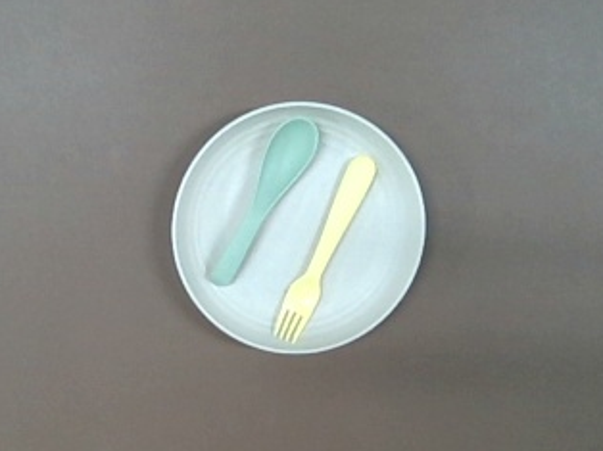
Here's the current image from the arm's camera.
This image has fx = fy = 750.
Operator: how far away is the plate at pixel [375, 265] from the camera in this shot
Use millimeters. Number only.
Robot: 610
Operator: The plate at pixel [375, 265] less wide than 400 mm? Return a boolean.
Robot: True
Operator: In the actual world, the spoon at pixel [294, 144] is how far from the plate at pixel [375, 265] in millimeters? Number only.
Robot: 120
